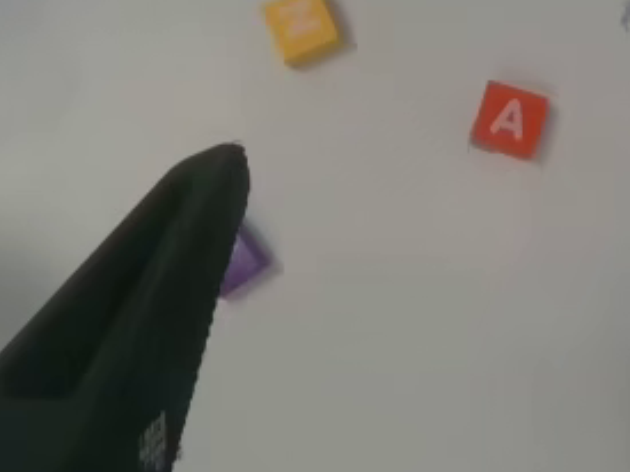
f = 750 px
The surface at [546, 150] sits 34.3 centimeters from the camera.
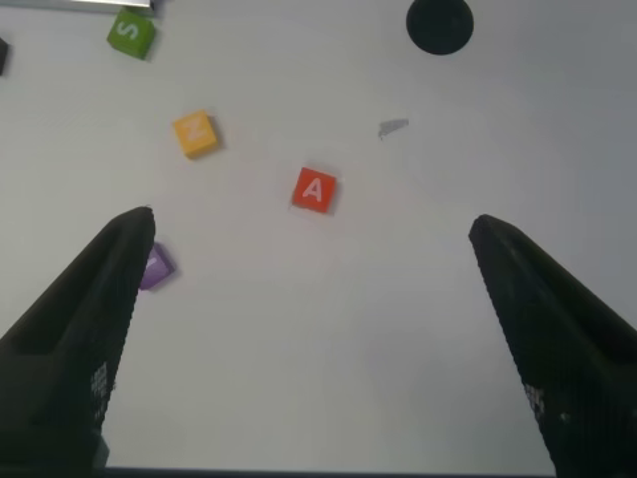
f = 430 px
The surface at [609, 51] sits 40.1 centimeters from the camera.
